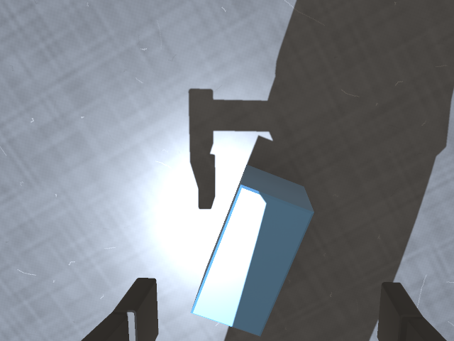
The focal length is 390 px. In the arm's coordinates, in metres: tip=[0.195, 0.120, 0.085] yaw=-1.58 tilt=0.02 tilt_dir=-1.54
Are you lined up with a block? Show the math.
Block: at (254, 251)
Spot straight below the gripper: (268, 270)
Offset right in the image ≈ -0.007 m
Offset up in the image ≈ 0.010 m
Image right, in the arm's axes = (cos(yaw), sin(yaw)) = (cos(-1.58), sin(-1.58)) = (-0.009, -1.000)
Image up, in the arm's axes = (-sin(yaw), cos(yaw)) = (1.000, -0.009)
Move = offset right × image right + offset up × image up = -0.007 × (-0.009, -1.000) + 0.010 × (1.000, -0.009) = (0.010, 0.007) m
New position = tip + move = (0.195, 0.120) + (0.010, 0.007) = (0.205, 0.127) m
Distance to move = √(0.010² + 0.007²) = 0.012 m
Lined up (within 0.02 m)? 0.012 < 0.02, so yes
